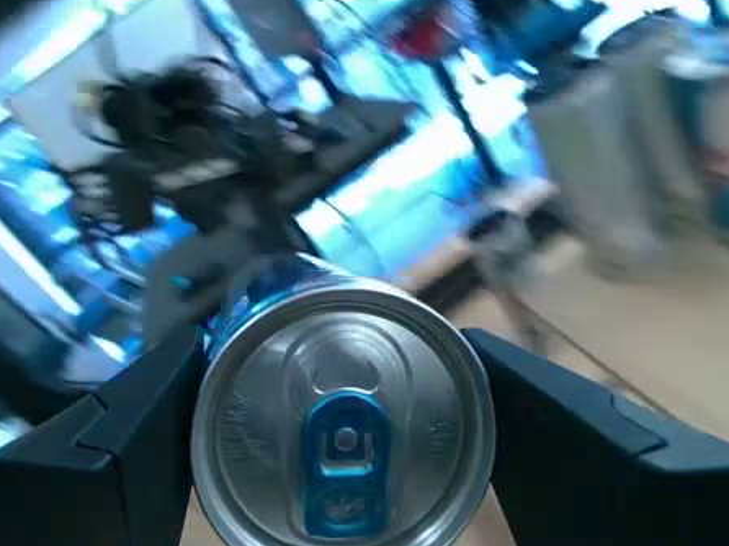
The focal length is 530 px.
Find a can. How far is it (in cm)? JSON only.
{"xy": [342, 429], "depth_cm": 8.4}
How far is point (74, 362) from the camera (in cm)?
315.4
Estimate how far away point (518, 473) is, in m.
0.08
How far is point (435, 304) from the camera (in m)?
0.74
